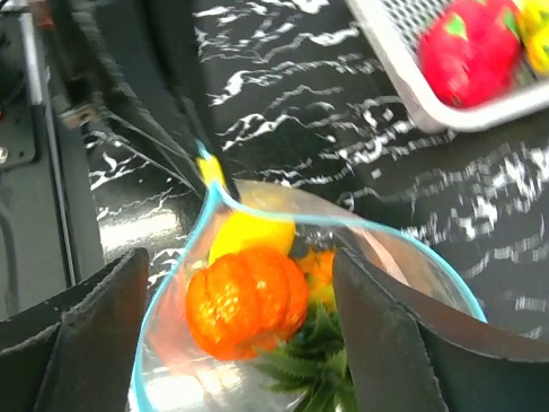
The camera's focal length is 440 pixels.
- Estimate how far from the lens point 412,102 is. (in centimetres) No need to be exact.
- 45 cm.
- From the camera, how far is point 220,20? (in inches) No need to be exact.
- 20 in.
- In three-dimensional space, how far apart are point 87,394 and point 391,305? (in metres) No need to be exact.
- 0.07 m.
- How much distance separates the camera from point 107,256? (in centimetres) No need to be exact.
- 43 cm.
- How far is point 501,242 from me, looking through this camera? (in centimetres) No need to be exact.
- 45 cm.
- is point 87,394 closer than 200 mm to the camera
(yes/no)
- Yes.
